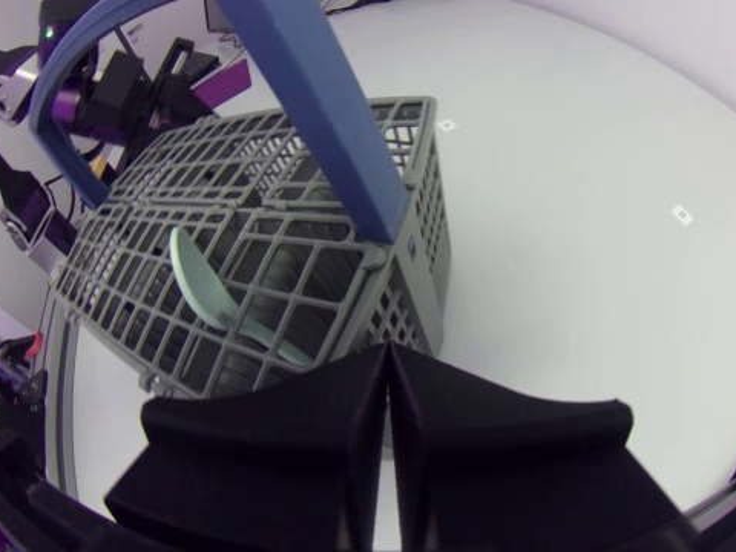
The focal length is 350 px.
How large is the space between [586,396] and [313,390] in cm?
16.9

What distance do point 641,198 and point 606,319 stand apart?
4.60 inches

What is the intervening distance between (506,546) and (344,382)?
0.150 ft

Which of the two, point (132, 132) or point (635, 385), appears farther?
point (132, 132)

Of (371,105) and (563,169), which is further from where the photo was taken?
(563,169)

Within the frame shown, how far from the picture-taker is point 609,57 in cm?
32.0

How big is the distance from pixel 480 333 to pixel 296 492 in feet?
0.589

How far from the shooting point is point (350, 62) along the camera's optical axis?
1.554 ft

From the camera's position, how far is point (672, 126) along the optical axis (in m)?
0.232

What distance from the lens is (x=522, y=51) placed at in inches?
14.55

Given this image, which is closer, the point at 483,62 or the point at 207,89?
the point at 483,62

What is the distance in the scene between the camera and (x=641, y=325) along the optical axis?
16.5cm

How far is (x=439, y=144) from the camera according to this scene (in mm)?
300

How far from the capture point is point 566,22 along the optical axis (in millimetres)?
405

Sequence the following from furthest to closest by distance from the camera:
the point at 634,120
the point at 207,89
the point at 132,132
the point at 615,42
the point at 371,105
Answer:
the point at 207,89, the point at 615,42, the point at 634,120, the point at 132,132, the point at 371,105

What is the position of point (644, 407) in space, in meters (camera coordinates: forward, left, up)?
(0.141, -0.154, -0.078)

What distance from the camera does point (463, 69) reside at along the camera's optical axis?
1.221 ft

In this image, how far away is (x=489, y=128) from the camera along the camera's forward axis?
295 millimetres

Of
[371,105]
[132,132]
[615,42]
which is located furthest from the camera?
[615,42]

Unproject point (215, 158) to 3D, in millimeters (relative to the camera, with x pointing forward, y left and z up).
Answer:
(158, 78, 58)

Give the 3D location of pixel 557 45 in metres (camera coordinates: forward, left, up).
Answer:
(0.362, -0.266, 0.329)

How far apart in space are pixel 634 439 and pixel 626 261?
0.119 metres

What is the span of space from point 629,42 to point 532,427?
0.617 metres
